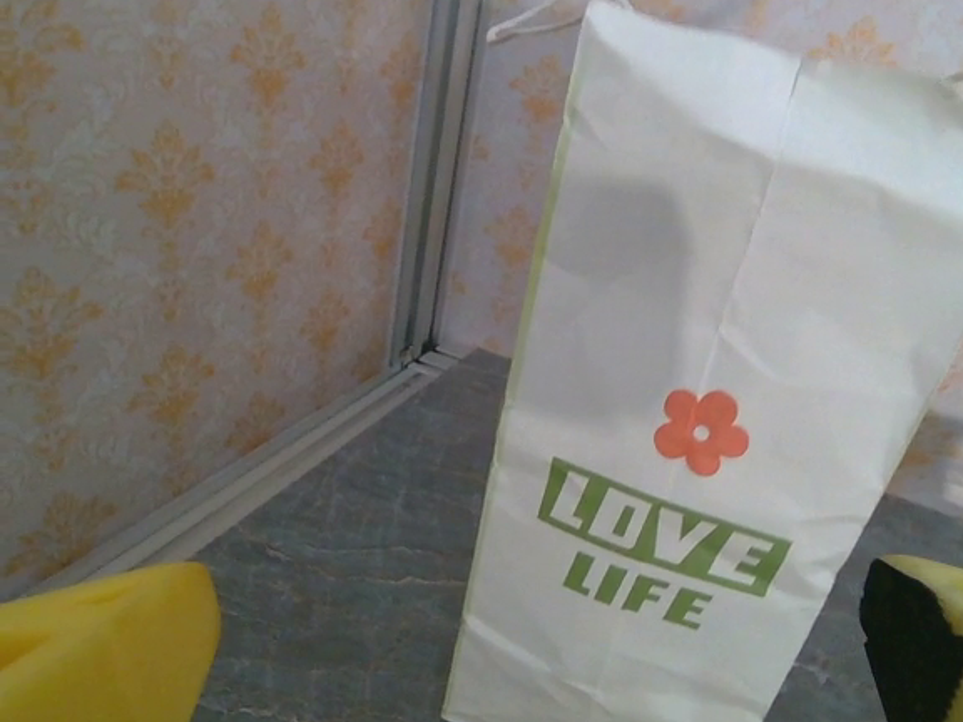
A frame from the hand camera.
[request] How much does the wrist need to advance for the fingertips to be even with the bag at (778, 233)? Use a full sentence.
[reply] Depth-wise, along the approach, the bag at (778, 233) lies in front of the fingers by 9.1 cm.
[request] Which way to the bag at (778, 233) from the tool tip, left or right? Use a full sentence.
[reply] Horizontally, the bag at (778, 233) is offset from the gripper to the right.
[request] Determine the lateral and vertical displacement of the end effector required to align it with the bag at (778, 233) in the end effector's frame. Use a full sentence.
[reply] In the tool frame, pointing the fingers straight at the bag at (778, 233) calls for a shift of 6.0 cm right and 2.7 cm up.
